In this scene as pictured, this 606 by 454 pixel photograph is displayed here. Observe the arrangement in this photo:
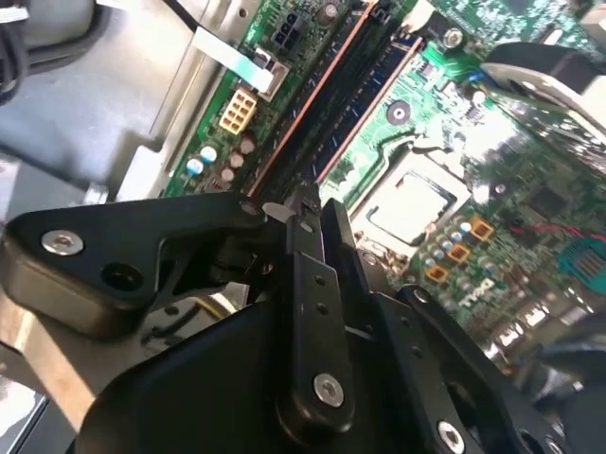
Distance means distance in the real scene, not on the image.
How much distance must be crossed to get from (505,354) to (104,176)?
0.943 ft

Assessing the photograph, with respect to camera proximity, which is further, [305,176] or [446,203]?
[446,203]

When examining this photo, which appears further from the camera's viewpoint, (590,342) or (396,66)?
(590,342)

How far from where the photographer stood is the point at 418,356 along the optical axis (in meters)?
0.080

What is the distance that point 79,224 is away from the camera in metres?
0.074

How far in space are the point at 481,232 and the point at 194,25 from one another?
184mm

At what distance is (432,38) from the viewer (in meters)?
0.153

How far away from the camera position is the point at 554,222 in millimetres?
222

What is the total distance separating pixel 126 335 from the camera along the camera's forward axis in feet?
0.224

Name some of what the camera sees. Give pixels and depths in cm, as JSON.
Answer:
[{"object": "ram", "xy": [336, 103], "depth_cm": 17.6}]

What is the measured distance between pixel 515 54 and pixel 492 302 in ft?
0.565

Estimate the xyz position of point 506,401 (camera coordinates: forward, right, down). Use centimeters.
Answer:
(8.3, 4.6, 3.9)

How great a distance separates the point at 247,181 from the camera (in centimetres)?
18.7

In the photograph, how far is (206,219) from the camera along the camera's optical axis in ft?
0.311

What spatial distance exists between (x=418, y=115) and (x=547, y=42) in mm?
64

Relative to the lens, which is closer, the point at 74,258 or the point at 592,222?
the point at 74,258

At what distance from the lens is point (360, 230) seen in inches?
8.50

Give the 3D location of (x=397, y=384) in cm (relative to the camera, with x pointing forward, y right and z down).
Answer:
(7.3, 1.9, 3.1)
